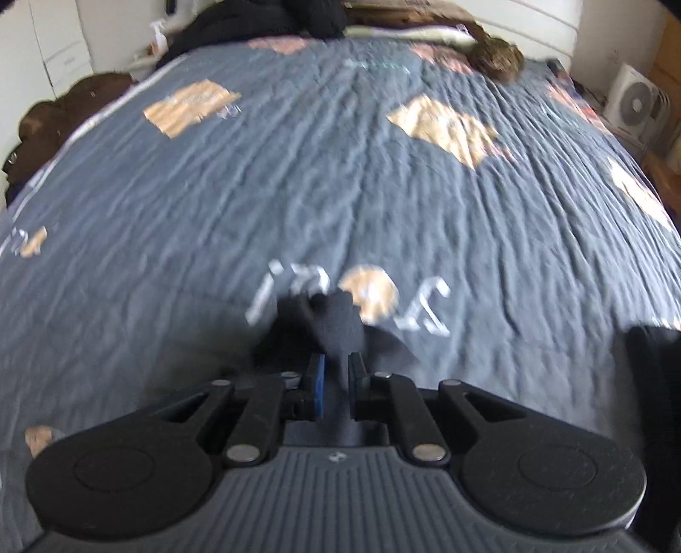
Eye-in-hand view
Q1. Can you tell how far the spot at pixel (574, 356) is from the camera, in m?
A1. About 0.274 m from the camera.

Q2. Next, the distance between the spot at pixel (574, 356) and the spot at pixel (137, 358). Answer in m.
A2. About 0.464 m, straight-line.

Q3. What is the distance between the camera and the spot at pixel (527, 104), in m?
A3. Looks like 0.638 m.

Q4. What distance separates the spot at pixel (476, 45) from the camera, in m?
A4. 0.771 m.

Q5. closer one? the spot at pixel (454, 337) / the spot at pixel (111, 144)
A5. I'd say the spot at pixel (454, 337).

